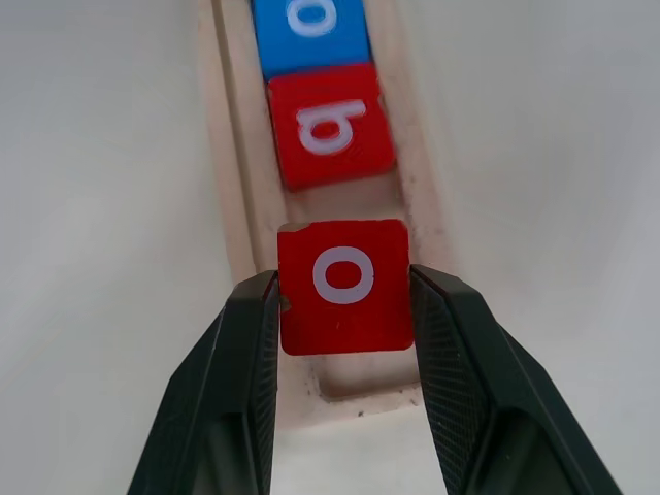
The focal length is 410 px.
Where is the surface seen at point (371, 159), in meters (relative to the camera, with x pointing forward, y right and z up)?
(0.115, 0.013, 0.025)

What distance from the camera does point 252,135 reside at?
12.3 cm

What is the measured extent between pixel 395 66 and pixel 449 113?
2.3cm

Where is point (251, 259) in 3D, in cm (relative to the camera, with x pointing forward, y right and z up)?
(12.0, -2.2, -0.3)

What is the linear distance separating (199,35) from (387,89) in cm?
6.2

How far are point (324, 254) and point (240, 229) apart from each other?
1.41 inches

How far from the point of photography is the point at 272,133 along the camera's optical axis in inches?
4.79

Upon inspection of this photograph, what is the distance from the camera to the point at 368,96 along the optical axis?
0.116 metres

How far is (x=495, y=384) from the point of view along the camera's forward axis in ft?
0.195

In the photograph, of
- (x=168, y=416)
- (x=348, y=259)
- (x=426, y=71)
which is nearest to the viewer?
(x=168, y=416)

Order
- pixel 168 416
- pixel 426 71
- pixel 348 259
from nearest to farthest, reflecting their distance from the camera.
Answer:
1. pixel 168 416
2. pixel 348 259
3. pixel 426 71

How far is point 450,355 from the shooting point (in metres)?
0.069

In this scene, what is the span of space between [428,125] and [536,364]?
8.9cm

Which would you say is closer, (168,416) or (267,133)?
(168,416)

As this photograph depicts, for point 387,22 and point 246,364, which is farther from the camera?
point 387,22

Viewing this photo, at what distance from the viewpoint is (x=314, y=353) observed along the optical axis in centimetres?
9.5

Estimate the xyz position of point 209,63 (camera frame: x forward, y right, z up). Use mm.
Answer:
(127, -36, 58)

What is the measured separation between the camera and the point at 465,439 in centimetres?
6.4

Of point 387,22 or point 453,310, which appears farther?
point 387,22

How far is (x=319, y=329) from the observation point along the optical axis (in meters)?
0.095

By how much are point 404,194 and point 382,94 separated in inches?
1.21

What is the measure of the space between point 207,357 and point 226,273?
0.217 feet

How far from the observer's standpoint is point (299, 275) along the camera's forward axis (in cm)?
9.6
